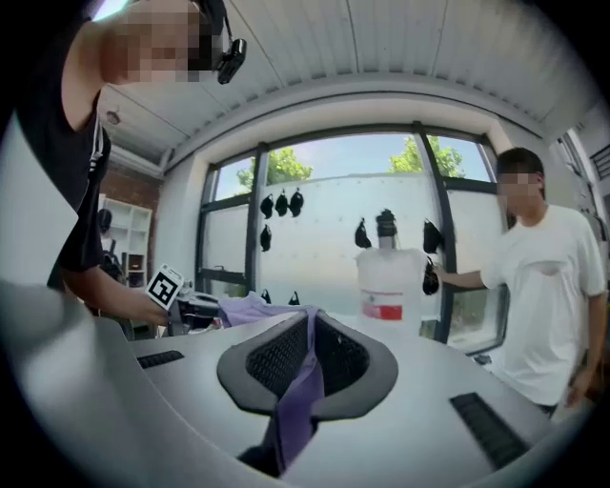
Say the depth of the surface at (257, 131).
It's 1.26 meters away.
Does the camera see the surface at (316, 247) at a greater distance than the surface at (379, 311)?
Yes.
For this image, determine the depth of the surface at (217, 218).
About 1.55 meters from the camera.
is the surface at (206, 260) nearer to camera compared to the surface at (325, 281)
No.
What's the distance to the surface at (187, 173) from the camera position?
Its depth is about 1.42 meters.
The surface at (187, 173) from the surface at (379, 311), distance?
Looks like 2.39 meters.
